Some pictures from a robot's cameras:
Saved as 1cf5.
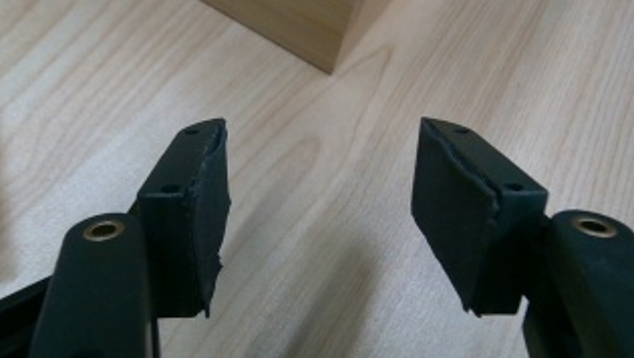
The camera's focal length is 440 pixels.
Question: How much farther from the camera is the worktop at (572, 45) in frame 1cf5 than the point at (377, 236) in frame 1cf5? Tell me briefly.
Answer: Looks like 5.0 cm.

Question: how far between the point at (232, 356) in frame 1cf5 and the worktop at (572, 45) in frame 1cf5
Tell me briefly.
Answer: Somewhere around 16.8 cm.

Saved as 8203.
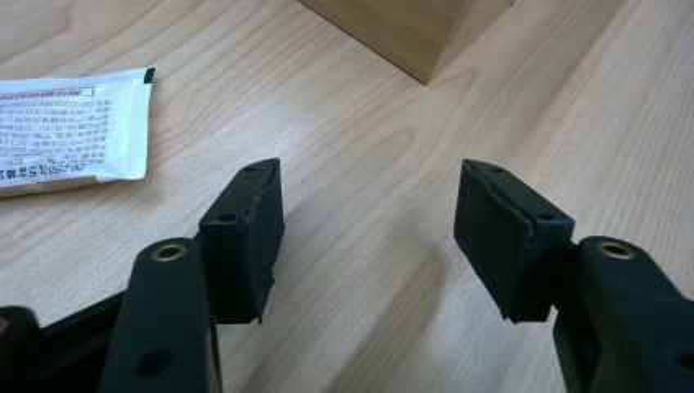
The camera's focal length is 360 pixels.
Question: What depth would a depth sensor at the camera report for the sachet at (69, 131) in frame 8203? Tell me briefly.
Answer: The depth is 10.3 cm.

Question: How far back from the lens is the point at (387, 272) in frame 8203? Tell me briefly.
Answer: Depth: 10.5 cm.

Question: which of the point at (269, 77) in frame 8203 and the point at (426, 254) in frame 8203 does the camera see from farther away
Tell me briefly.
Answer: Farther: the point at (269, 77) in frame 8203

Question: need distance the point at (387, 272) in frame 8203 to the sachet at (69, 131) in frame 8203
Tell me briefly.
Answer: It comes to 10.2 cm.

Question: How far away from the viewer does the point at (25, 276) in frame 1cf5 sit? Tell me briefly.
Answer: Estimated at 10.2 cm.

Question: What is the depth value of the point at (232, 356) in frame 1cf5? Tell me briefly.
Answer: Roughly 10.4 cm.

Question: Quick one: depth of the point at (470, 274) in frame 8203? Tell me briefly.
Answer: 10.9 cm from the camera.

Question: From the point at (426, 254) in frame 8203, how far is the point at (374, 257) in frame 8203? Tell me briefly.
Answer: About 1.7 cm apart.

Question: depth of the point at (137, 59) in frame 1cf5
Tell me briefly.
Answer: 13.4 cm from the camera.

